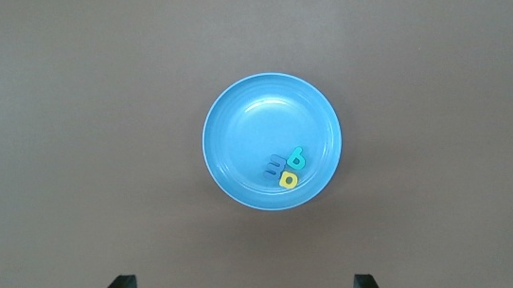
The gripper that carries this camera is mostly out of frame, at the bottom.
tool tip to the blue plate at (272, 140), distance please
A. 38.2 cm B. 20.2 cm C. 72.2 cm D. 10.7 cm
A.
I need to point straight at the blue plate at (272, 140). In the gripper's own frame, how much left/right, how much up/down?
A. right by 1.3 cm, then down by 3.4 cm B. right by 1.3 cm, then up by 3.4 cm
B.
